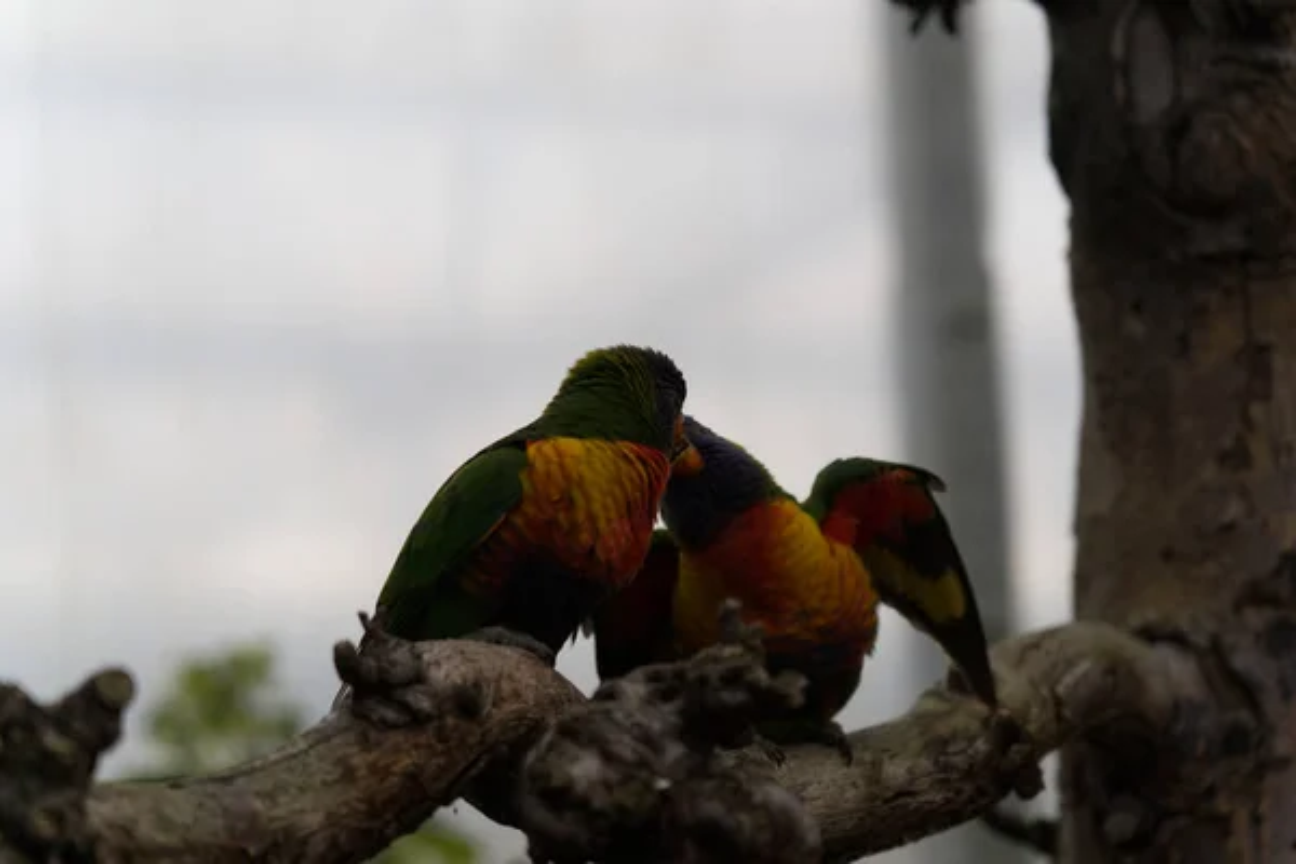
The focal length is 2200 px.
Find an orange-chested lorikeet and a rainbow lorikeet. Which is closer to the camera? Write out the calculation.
Orange-chested lorikeet: at (547, 510), depth ≈ 91.6 cm
Rainbow lorikeet: at (791, 556), depth ≈ 105.0 cm
Comparison: 91.6 < 105.0
Answer: orange-chested lorikeet
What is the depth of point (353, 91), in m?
1.515
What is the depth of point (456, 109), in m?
1.523
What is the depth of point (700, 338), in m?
1.483
